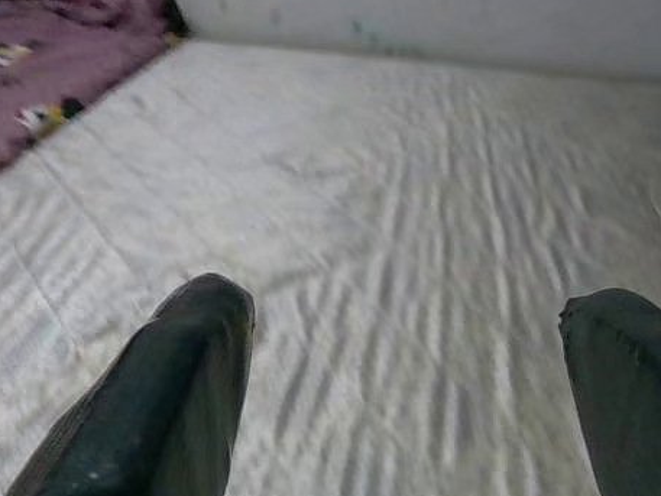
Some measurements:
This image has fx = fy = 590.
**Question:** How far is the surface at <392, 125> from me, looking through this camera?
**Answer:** 1039 mm

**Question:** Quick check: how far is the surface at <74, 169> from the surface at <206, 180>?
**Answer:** 199 mm

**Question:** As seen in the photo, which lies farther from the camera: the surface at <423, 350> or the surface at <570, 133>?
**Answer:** the surface at <570, 133>

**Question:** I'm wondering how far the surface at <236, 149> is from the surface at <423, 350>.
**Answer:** 501 mm

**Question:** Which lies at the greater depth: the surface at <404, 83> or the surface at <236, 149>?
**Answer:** the surface at <404, 83>

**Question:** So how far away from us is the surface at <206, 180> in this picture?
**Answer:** 877 mm

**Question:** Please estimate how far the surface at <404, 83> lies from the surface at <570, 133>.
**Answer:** 347 mm

